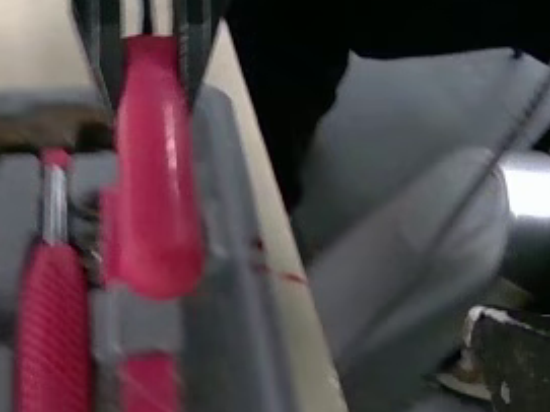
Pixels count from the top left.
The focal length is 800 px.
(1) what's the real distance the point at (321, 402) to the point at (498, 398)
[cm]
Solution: 15.6 cm
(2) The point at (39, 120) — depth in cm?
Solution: 31.0 cm
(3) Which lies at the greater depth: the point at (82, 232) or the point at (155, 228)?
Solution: The point at (82, 232)
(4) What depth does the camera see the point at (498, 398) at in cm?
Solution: 10.3 cm
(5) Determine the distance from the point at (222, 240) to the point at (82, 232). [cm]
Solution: 5.0 cm
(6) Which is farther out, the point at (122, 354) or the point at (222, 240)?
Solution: The point at (222, 240)
